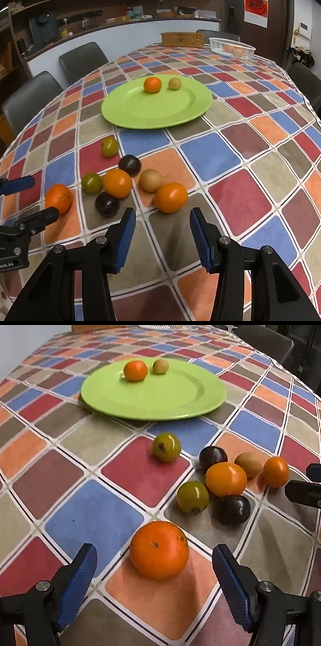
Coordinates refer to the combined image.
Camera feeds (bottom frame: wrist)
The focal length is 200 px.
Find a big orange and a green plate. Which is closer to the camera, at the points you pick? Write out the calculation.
Big orange: pixel (159, 549), depth ≈ 12.2 cm
Green plate: pixel (173, 399), depth ≈ 26.5 cm
Depths: 12.2 < 26.5
Closer to the camera: big orange
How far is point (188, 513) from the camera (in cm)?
17.1
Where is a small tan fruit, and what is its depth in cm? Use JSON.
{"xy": [160, 366], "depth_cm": 29.7}
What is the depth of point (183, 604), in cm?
13.1
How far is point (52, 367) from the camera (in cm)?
38.4
